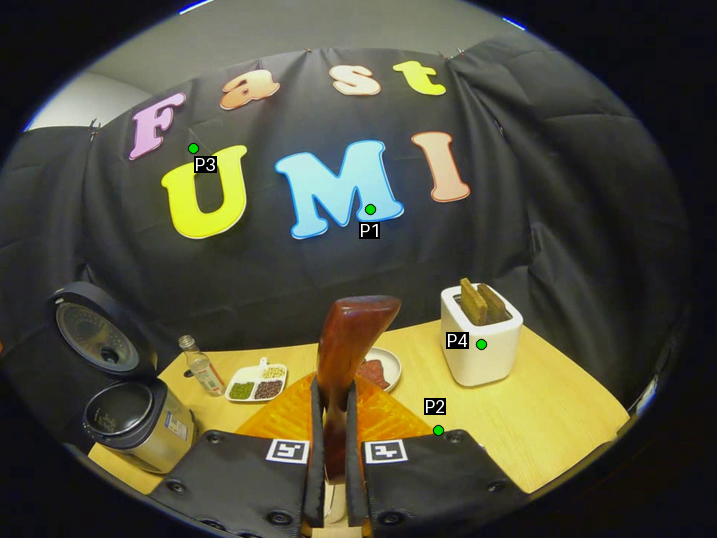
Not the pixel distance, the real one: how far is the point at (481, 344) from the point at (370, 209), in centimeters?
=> 57.4cm
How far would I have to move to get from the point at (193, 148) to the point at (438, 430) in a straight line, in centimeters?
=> 114.9cm
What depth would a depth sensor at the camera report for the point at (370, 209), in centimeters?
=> 76.7cm
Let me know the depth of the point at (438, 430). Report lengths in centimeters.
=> 31.2cm
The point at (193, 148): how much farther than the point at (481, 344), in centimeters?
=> 25.1cm
